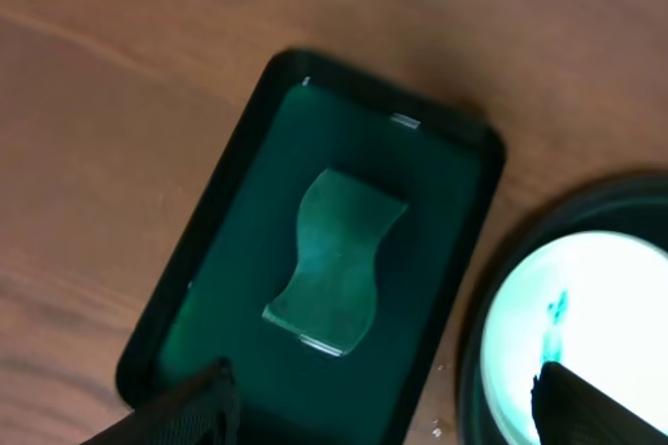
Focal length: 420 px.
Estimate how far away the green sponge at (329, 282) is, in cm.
30.0
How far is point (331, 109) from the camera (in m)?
0.347
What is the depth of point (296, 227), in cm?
30.7
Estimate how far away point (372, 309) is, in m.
0.301
